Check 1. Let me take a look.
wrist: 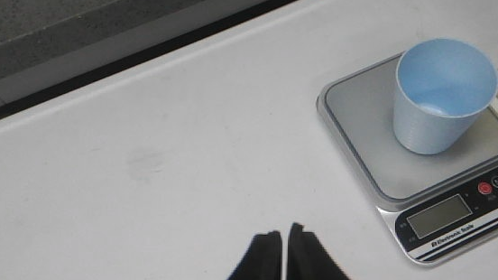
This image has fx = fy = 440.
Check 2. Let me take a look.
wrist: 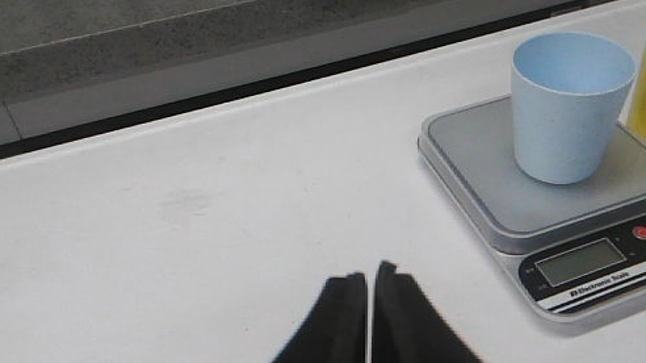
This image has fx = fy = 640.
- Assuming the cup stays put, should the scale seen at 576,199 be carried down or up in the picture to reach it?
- up
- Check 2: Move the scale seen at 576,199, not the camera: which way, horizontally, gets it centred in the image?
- left
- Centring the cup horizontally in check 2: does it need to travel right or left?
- left
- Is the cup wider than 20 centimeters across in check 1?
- no
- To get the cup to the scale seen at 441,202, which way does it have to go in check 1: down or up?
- down
